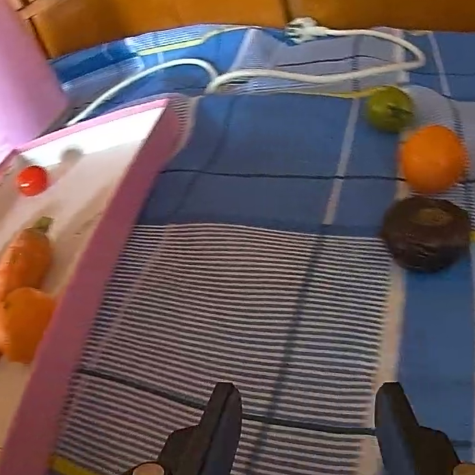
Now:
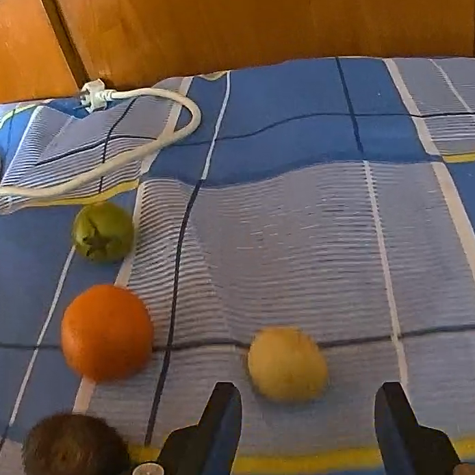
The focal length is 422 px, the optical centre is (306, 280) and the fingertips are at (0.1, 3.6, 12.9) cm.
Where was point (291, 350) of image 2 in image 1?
out of view
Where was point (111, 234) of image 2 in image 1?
[405, 109]
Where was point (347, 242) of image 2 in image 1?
out of view
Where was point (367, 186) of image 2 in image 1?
out of view
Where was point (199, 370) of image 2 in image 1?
out of view
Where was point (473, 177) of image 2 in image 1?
out of view
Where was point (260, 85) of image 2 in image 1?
[461, 44]
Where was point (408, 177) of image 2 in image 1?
out of view
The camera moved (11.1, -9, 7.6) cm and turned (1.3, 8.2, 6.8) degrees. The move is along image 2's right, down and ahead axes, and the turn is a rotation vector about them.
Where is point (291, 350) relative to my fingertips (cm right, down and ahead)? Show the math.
Match in image 1: out of view, so can't triangulate
Depth: about 13.8 cm
Right of the camera = (x - centre x) * depth / focal length = (291 - 306) * 13.8 / 422 = -0.5 cm
Down from the camera = (y - centre y) * depth / focal length = (350 - 280) * 13.8 / 422 = 2.3 cm
Offset = (right, down, depth) - fingertips = (-0.5, 2.3, 13.8) - (0.1, 3.6, 12.9) = (-0.6, -1.3, 0.9) cm
Between the fingers? maybe
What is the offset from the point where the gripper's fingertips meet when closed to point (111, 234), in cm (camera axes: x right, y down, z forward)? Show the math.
Match in image 1: (405, 109)
Lens distortion: too large to triangulate
Depth: about 19.1 cm
Right of the camera: about -9.6 cm
Down from the camera: about -2.3 cm
Offset = (right, down, depth) - fingertips = (-9.6, -2.3, 19.1) - (0.1, 3.6, 12.9) = (-9.7, -5.9, 6.2) cm
Between the fingers? no
